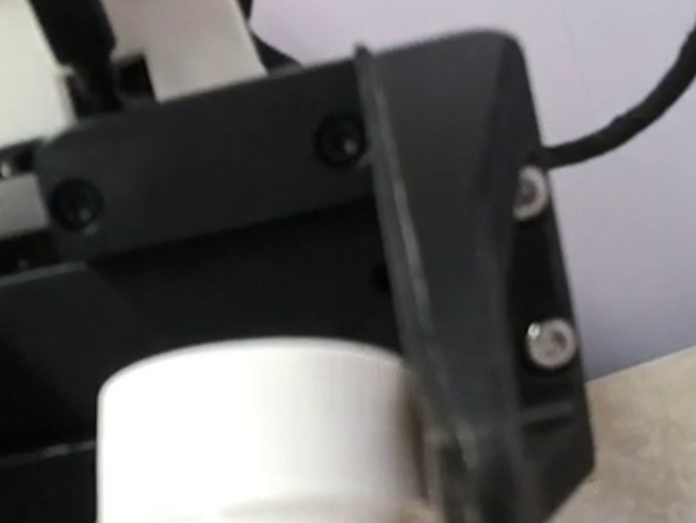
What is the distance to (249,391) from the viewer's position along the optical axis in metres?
0.077

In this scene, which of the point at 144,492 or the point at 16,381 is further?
the point at 16,381

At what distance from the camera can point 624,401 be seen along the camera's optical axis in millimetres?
655

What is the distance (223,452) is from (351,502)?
1.0 cm

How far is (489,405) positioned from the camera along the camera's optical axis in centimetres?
7.9

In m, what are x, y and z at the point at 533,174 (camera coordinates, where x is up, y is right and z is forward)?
(0.011, 0.024, 0.132)

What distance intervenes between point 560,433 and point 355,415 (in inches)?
2.53

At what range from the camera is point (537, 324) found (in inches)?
5.55

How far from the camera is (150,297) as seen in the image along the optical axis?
0.150 m

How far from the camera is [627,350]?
74.0 cm

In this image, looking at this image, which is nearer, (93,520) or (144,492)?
(144,492)

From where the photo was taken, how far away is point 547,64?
26.23 inches

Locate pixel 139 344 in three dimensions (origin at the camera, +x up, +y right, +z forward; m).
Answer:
(-0.013, -0.032, 0.151)

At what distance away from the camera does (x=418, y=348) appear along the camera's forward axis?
87mm

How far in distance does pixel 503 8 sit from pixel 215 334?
54.5cm

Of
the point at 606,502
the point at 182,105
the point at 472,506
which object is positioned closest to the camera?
the point at 472,506

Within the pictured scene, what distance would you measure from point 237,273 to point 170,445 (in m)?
0.073

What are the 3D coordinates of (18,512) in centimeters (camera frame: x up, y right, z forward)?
(-4.0, -5.2, 15.4)

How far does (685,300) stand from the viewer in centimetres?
72.7

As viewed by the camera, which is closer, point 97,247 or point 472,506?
point 472,506

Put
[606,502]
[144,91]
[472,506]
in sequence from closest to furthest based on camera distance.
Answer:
[472,506]
[144,91]
[606,502]

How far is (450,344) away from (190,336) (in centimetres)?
7.3

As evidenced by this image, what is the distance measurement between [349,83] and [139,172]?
0.107 feet
